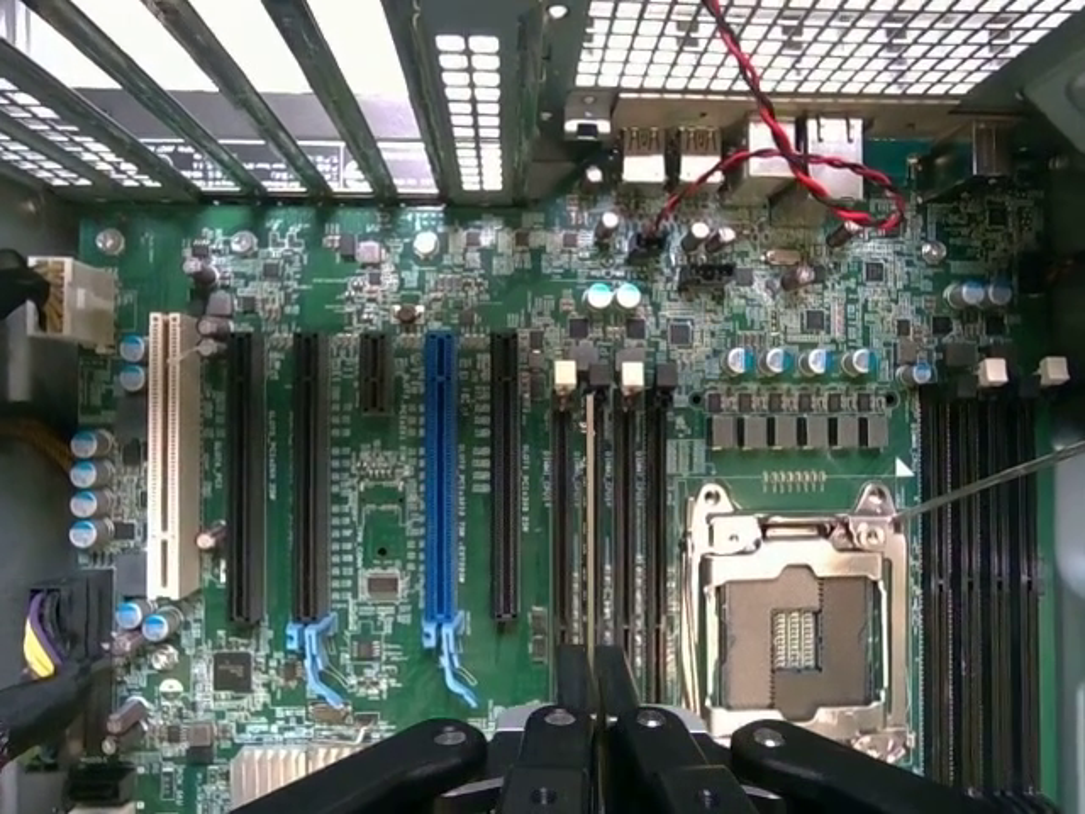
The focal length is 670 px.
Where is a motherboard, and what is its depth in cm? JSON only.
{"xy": [409, 450], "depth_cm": 21.6}
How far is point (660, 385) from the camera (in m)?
0.202
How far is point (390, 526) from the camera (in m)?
0.215
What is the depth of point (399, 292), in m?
0.217
